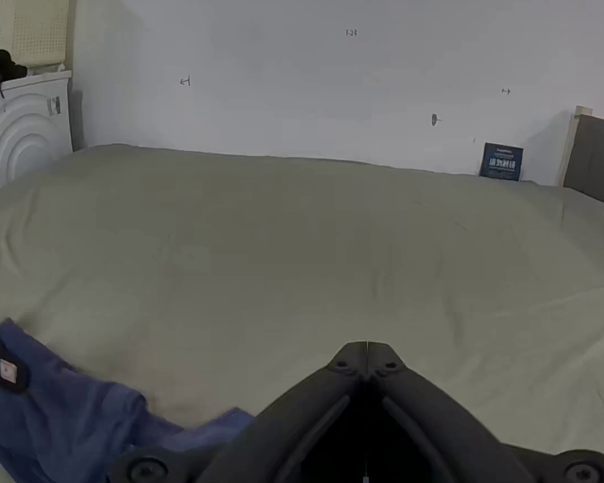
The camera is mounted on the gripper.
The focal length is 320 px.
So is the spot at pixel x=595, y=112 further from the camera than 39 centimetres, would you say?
Yes
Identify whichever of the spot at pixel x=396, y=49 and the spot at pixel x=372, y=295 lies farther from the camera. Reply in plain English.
The more distant is the spot at pixel x=396, y=49.
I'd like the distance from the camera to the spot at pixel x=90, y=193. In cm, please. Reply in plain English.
That's 73.7 centimetres.
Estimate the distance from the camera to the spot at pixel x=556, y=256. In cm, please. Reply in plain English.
Maybe 48.5 centimetres.
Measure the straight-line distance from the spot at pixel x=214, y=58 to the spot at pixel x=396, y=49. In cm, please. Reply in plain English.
About 68.2 centimetres, straight-line.
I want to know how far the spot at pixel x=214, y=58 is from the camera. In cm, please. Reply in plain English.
Roughly 105.6 centimetres from the viewpoint.
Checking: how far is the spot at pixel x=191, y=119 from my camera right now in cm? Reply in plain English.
Maybe 118.2 centimetres.
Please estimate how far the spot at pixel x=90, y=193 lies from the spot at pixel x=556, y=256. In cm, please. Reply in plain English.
Roughly 110.7 centimetres.
